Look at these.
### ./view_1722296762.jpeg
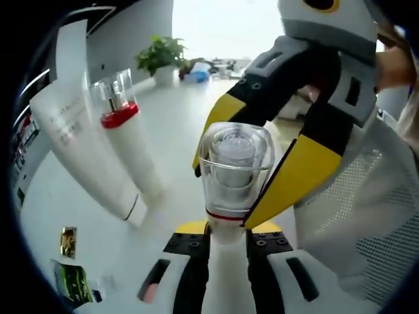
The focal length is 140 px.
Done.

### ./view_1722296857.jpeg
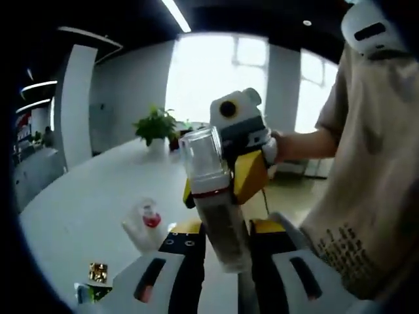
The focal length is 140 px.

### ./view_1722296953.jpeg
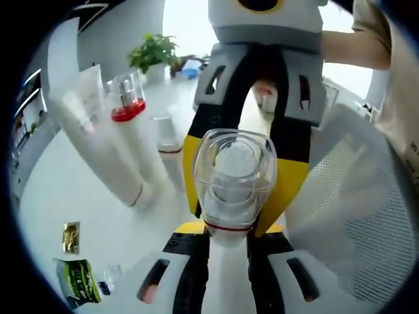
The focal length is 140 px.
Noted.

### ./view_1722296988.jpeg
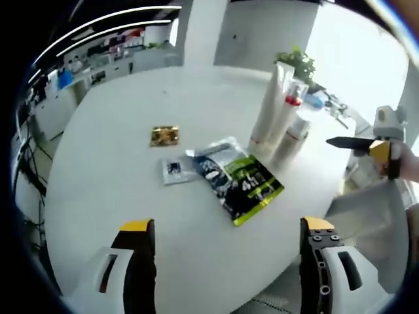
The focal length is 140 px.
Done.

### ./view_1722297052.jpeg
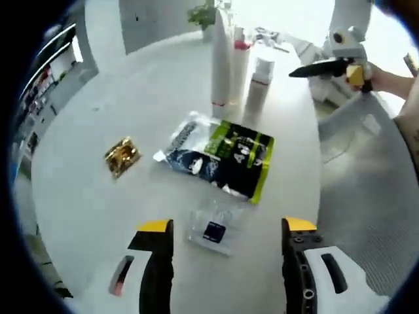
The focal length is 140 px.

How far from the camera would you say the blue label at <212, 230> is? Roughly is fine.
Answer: It's roughly 0.15 meters from the lens.
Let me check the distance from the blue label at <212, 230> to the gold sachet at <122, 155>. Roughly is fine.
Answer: roughly 0.19 meters
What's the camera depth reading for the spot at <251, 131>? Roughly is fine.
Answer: About 0.23 meters.
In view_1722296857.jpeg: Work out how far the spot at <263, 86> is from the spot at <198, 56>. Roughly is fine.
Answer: The distance is about 1.26 meters.
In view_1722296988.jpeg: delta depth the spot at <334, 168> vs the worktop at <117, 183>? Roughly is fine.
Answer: Approximately 0.13 meters.
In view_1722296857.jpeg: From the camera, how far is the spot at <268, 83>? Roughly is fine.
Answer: The spot at <268, 83> sits about 1.92 meters away.
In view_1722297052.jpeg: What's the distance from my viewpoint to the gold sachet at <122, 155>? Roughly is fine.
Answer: Around 0.19 meters.
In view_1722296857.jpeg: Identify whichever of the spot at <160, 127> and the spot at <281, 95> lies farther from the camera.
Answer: The spot at <281, 95> sits farther back.
